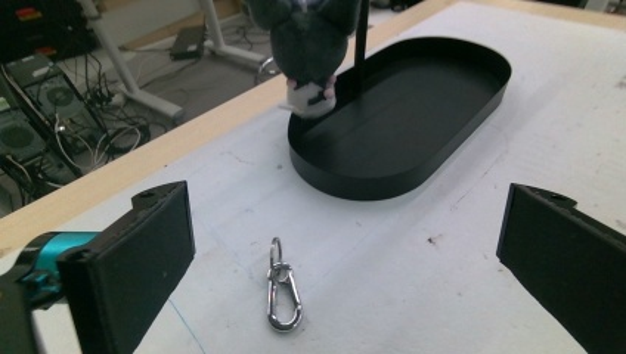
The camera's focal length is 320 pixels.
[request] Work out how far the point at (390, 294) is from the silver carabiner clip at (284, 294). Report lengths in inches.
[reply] Around 3.0 inches.
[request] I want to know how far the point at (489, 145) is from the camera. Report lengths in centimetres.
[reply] Close to 31.9 centimetres.
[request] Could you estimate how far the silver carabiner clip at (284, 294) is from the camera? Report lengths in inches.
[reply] Roughly 9.1 inches.
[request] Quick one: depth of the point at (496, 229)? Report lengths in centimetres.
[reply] It's 25.1 centimetres away.
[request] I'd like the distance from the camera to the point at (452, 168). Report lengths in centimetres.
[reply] That's 30.1 centimetres.
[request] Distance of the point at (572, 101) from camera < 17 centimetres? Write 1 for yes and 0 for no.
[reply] 0
